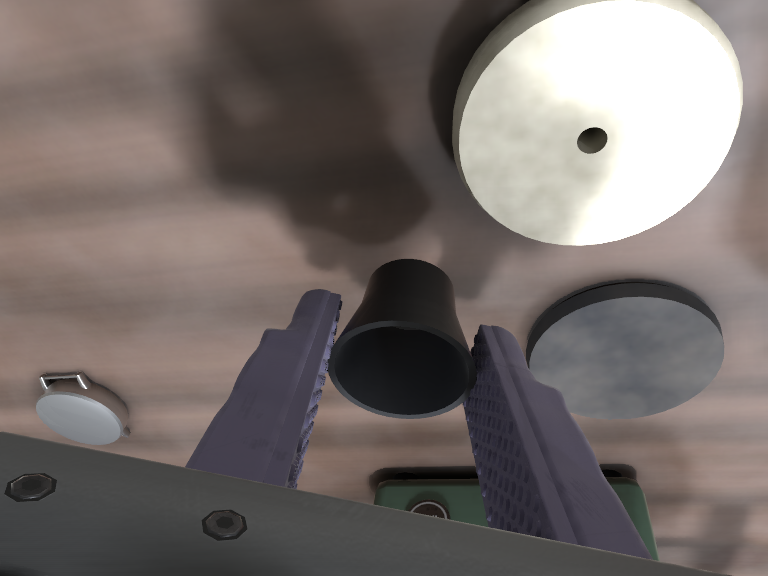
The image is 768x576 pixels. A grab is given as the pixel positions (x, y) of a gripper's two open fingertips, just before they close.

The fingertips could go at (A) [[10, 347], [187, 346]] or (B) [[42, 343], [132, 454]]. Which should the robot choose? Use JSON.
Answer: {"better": "B", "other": "misses"}

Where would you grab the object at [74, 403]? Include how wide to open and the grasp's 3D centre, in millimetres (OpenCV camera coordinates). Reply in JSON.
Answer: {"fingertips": [[12, 373], [148, 432]], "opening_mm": 69, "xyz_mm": [-149, 58, 300]}

